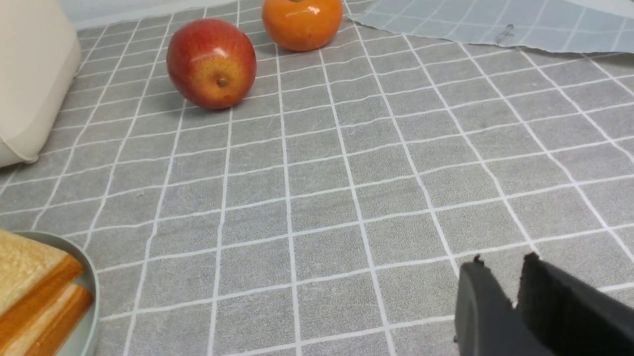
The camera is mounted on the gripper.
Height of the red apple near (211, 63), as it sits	0.074 m
